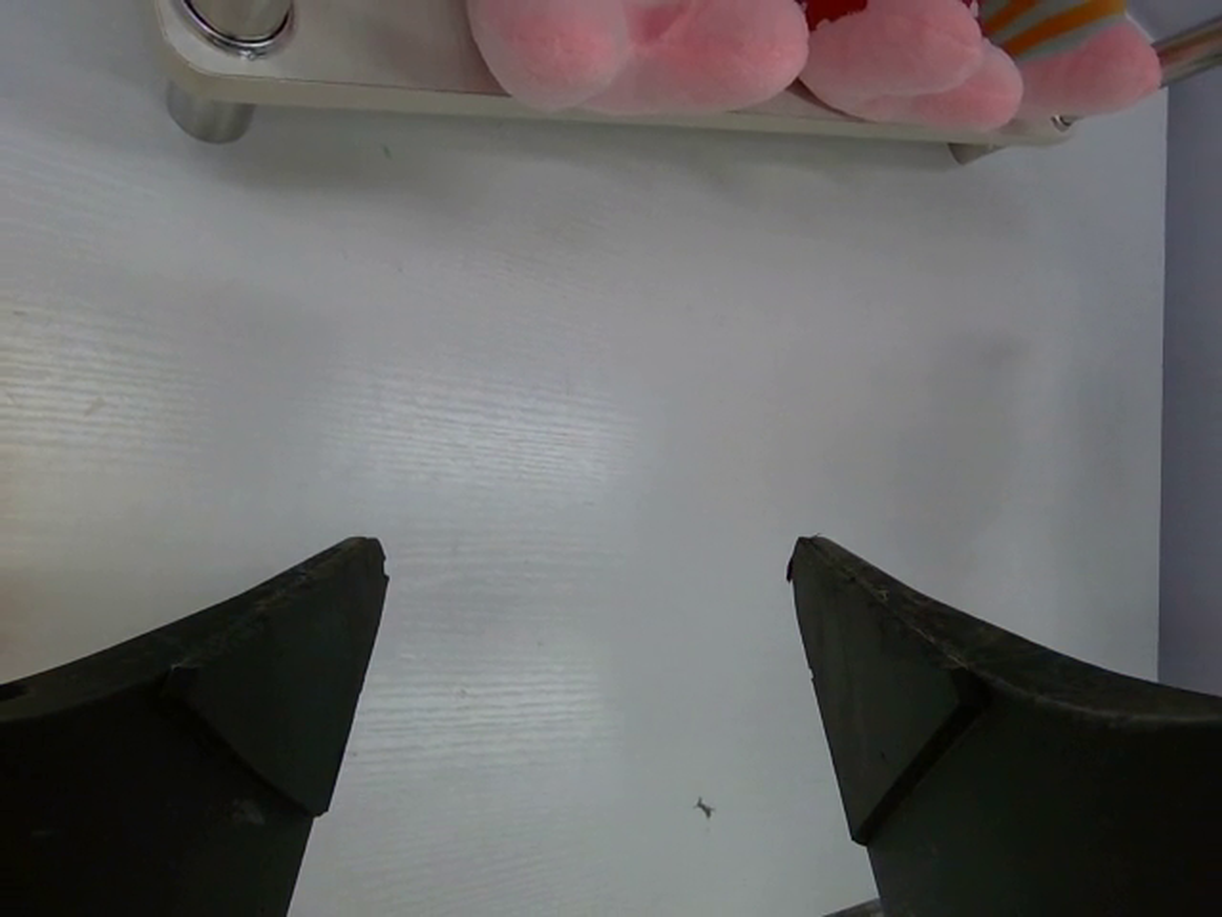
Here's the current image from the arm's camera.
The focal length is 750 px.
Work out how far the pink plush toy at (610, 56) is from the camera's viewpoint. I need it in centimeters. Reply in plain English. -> Looks like 19.1 cm.
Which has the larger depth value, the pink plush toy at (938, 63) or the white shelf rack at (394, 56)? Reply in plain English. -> The pink plush toy is the farther one.
